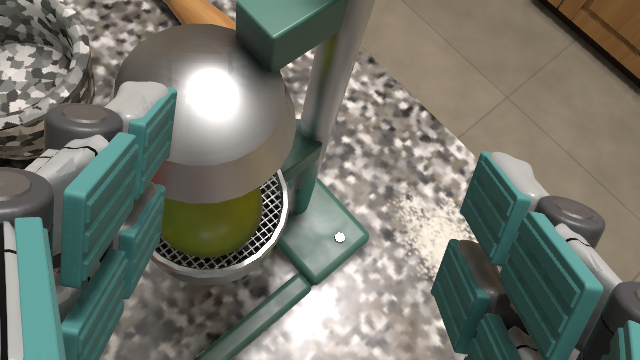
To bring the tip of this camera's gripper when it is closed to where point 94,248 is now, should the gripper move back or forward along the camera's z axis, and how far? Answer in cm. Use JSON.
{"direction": "back", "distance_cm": 4.6}

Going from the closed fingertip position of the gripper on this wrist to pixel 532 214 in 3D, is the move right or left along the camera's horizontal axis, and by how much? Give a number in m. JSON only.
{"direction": "right", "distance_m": 0.047}

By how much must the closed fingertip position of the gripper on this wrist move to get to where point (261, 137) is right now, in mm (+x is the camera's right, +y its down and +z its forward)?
(-26, -31, 120)

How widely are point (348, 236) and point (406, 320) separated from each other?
99mm

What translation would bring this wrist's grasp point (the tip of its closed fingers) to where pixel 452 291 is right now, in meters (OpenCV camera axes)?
(0.037, 0.019, 0.009)

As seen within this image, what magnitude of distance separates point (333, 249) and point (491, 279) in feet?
1.367

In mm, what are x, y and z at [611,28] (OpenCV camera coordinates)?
(873, -454, 1735)

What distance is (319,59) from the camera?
35.2cm

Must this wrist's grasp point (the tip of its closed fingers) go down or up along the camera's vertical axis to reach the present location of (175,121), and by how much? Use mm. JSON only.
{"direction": "up", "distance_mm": 37}

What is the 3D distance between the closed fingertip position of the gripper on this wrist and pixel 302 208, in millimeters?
410

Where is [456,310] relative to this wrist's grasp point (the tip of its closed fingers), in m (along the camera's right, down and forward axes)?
(0.037, 0.023, 0.004)

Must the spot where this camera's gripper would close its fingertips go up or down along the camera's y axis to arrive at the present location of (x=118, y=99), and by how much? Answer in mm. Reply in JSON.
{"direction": "up", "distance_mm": 30}

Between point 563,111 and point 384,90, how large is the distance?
4.200 feet

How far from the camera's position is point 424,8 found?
73.12 inches

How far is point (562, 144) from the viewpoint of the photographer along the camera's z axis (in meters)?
1.712

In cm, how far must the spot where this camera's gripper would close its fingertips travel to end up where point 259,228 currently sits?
28.6

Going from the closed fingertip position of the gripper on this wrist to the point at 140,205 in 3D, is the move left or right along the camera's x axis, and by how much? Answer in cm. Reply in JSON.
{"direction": "left", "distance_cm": 4.4}

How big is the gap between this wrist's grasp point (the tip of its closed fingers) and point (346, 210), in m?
0.437

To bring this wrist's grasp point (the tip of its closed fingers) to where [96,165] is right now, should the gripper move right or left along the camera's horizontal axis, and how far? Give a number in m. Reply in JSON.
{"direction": "left", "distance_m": 0.038}

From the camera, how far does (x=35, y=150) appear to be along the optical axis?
0.546 meters
